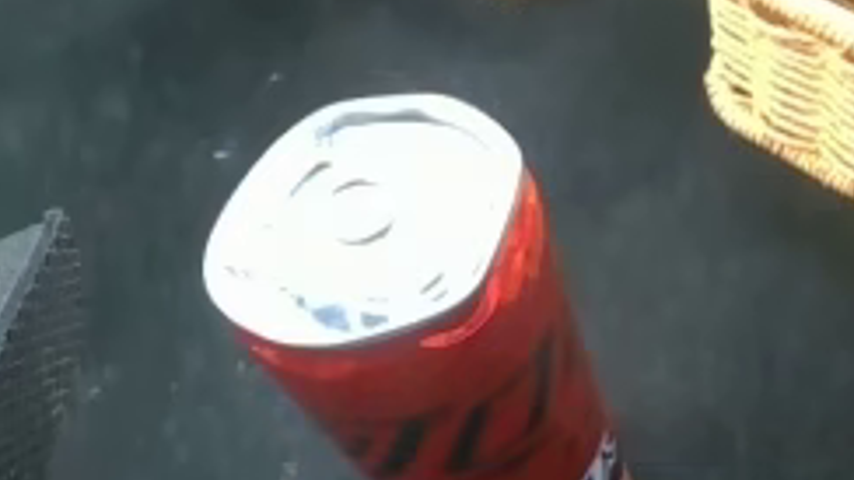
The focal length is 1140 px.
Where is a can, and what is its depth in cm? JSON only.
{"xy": [383, 261], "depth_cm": 19.0}
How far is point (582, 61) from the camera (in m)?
0.39
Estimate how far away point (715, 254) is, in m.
0.34
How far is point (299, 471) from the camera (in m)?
0.34
